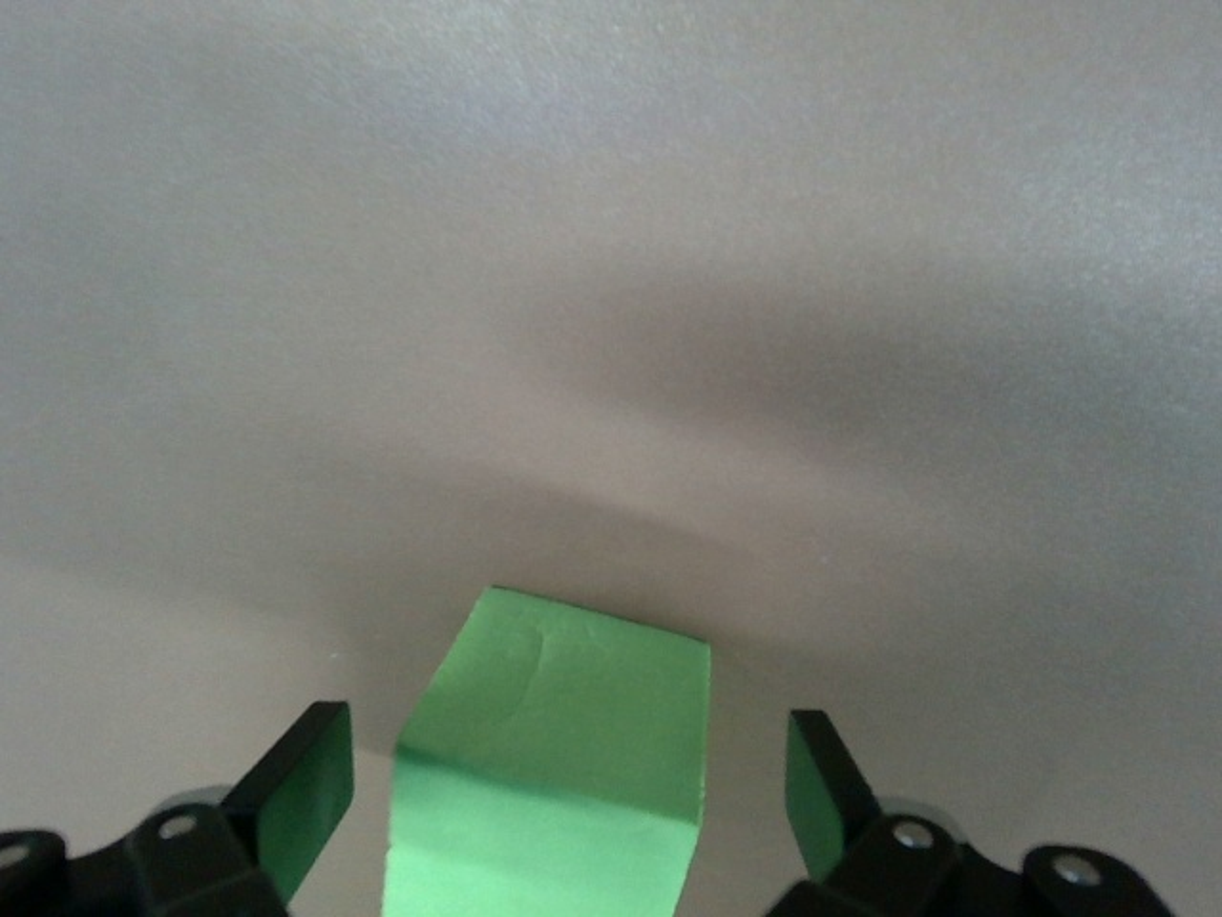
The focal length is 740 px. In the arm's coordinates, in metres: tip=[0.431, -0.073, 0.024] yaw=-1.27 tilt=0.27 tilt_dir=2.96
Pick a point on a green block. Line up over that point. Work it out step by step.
Green block: at (548, 793)
Where the gripper would land: (570, 746)
Gap right in the image ≈ 0.001 m
Gap up in the image ≈ 0.009 m (measured parallel to the ground, though from here the point appears below the landing spot)
Image right, in the arm's axes = (cos(yaw), sin(yaw)) = (cos(-1.27), sin(-1.27)) = (0.296, -0.955)
Image up, in the arm's axes = (-sin(yaw), cos(yaw)) = (0.955, 0.296)
Move = gap right × image right + gap up × image up = 0.001 × (0.296, -0.955) + 0.009 × (0.955, 0.296) = (0.009, 0.002) m
Goal = tip + move = (0.431, -0.073) + (0.009, 0.002) = (0.440, -0.071) m
Length of the move = √(0.009² + 0.002²) = 0.009 m
Lined up already (within 0.02 m)? 0.009 < 0.02, so yes
